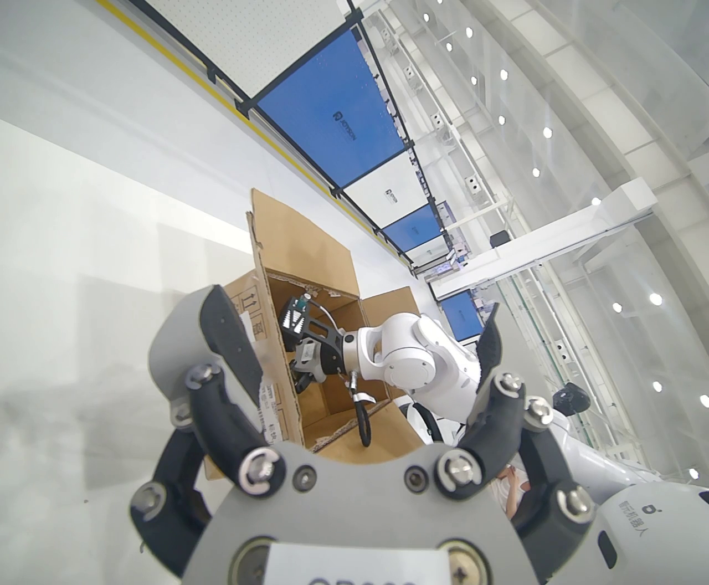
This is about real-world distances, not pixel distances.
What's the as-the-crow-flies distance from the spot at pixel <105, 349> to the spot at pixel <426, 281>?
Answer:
I get 6.45 metres.
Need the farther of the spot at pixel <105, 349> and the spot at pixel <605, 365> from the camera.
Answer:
The spot at pixel <605, 365> is the farther one.
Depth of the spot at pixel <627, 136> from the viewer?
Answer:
Close to 3.67 metres.
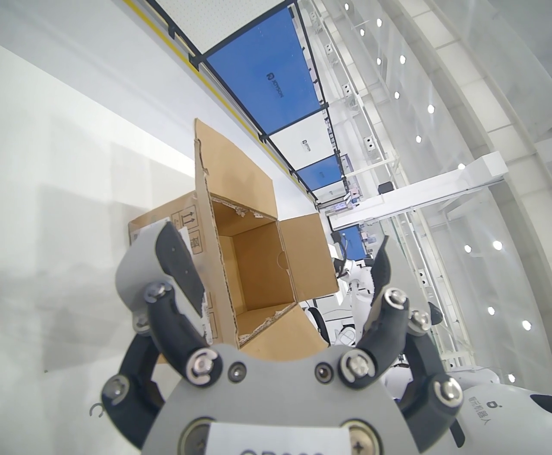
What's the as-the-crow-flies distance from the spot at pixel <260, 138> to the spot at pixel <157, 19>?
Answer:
I get 1.84 metres.
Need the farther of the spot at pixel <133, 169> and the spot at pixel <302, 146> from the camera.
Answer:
The spot at pixel <302, 146> is the farther one.
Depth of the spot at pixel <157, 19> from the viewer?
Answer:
Close to 1.65 metres.
